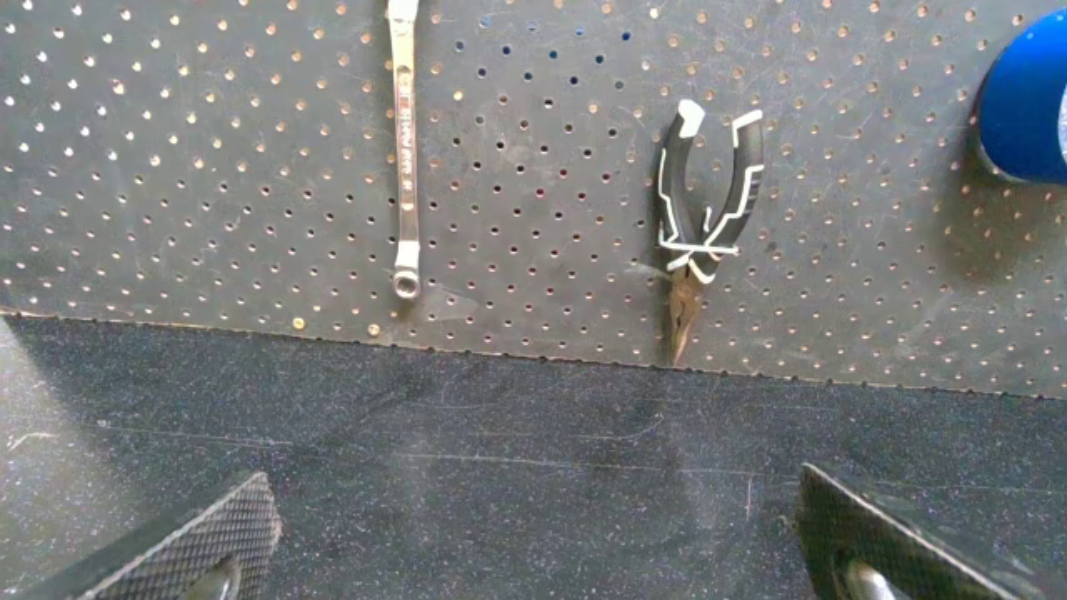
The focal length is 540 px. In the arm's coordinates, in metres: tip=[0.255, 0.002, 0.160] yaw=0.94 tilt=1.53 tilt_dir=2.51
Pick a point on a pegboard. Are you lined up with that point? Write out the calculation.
Pegboard: at (197, 144)
Where the gripper would land if lowered vertically: below the picture
Error right in the picture ≈ -0.211 m
Error up in the picture ≈ 0.246 m
Picture right, in the arm's axes = (cos(yaw), sin(yaw)) = (cos(0.94), sin(0.94)) = (0.590, 0.808)
Picture up, in the arm's axes = (-sin(yaw), cos(yaw)) = (-0.808, 0.590)
Move = error right × picture right + error up × picture up = -0.211 × (0.590, 0.808) + 0.246 × (-0.808, 0.590) = (-0.323, -0.025) m
Target = tip + move = (0.255, 0.002) + (-0.323, -0.025) = (-0.068, -0.023) m
Length of the move = √((-0.323)² + (-0.025)²) = 0.324 m
Lined up (within 0.02 m)? 0.324 ≥ 0.02, so no
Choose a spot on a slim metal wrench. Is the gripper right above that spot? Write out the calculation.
Slim metal wrench: at (405, 74)
Where the gripper would land if lowered vertically: below the picture
Error right in the picture ≈ -0.083 m
Error up in the picture ≈ 0.240 m
Picture right, in the arm's axes = (cos(yaw), sin(yaw)) = (cos(0.94), sin(0.94)) = (0.590, 0.808)
Picture up, in the arm's axes = (-sin(yaw), cos(yaw)) = (-0.808, 0.590)
Move = error right × picture right + error up × picture up = -0.083 × (0.590, 0.808) + 0.240 × (-0.808, 0.590) = (-0.243, 0.075) m
Target = tip + move = (0.255, 0.002) + (-0.243, 0.075) = (0.012, 0.077) m
Length of the move = √((-0.243)² + 0.075²) = 0.254 m
Lined up (within 0.02 m)? 0.254 ≥ 0.02, so no
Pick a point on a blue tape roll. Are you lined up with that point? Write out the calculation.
Blue tape roll: at (1024, 99)
Where the gripper would land if lowered vertically: below the picture
Error right in the picture ≈ 0.243 m
Error up in the picture ≈ 0.248 m
Picture right, in the arm's axes = (cos(yaw), sin(yaw)) = (cos(0.94), sin(0.94)) = (0.590, 0.808)
Picture up, in the arm's axes = (-sin(yaw), cos(yaw)) = (-0.808, 0.590)
Move = error right × picture right + error up × picture up = 0.243 × (0.590, 0.808) + 0.248 × (-0.808, 0.590) = (-0.057, 0.343) m
Target = tip + move = (0.255, 0.002) + (-0.057, 0.343) = (0.198, 0.345) m
Length of the move = √((-0.057)² + 0.343²) = 0.348 m
Lined up (within 0.02 m)? 0.348 ≥ 0.02, so no
